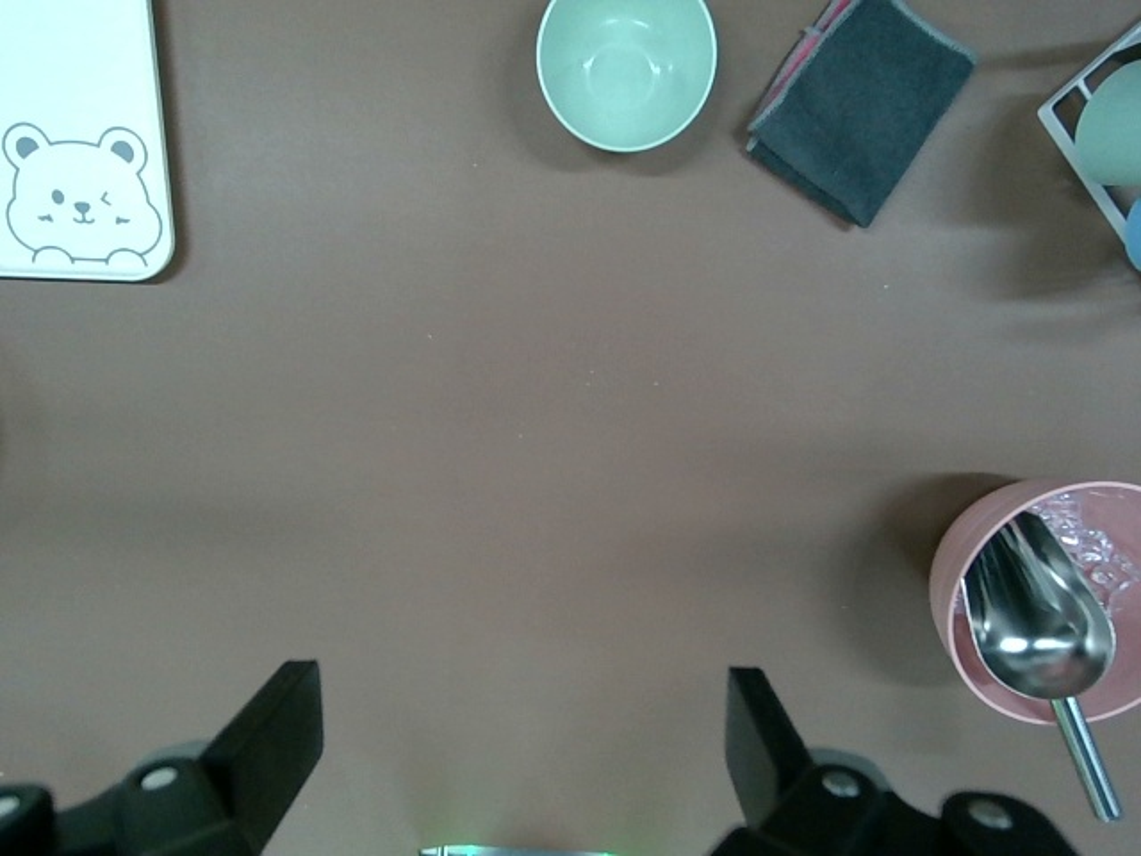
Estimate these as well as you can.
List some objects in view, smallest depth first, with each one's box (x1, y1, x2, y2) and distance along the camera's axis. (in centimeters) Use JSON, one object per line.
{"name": "mint green bowl", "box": [537, 0, 717, 152], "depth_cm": 49.3}
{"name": "dark green cloth", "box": [747, 0, 975, 226], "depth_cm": 49.5}
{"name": "white rack", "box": [1038, 23, 1141, 243], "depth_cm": 51.2}
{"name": "white bear tray", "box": [0, 0, 175, 282], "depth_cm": 51.4}
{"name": "metal spoon", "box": [965, 512, 1121, 820], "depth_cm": 53.2}

